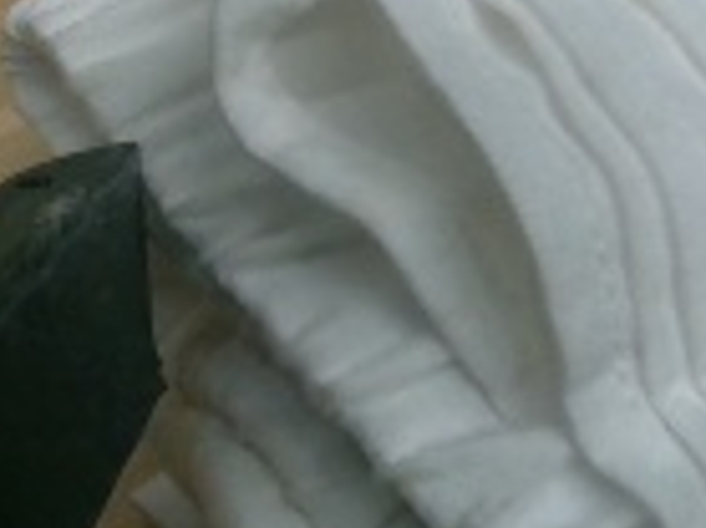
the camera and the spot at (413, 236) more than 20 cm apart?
Nope
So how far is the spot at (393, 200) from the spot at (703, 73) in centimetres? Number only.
3.0
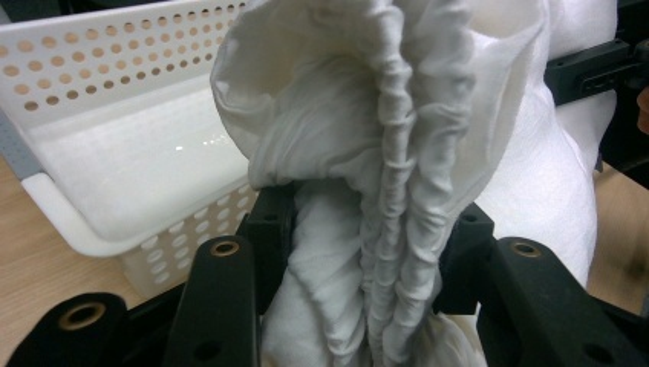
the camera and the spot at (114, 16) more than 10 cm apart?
Yep
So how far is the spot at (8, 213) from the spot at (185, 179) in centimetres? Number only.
11.7
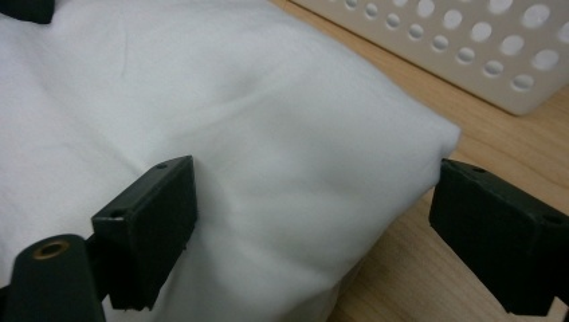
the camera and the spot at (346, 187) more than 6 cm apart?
Yep
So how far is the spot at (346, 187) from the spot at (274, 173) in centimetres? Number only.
2.1
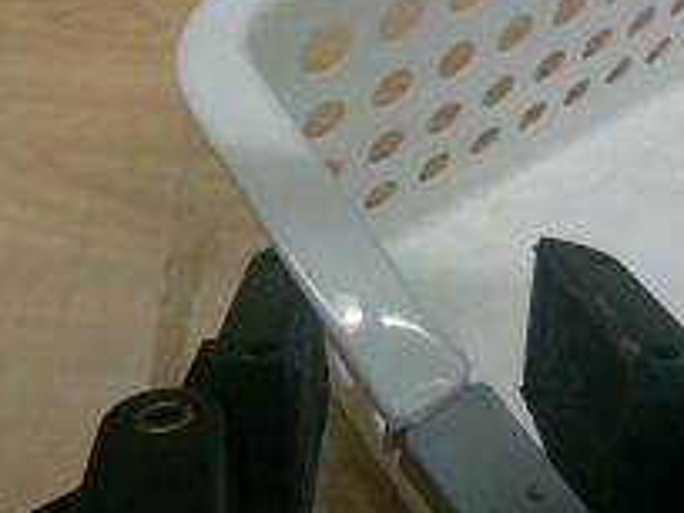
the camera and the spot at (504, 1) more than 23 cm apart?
Nope
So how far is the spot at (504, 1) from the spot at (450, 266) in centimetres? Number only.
6.7
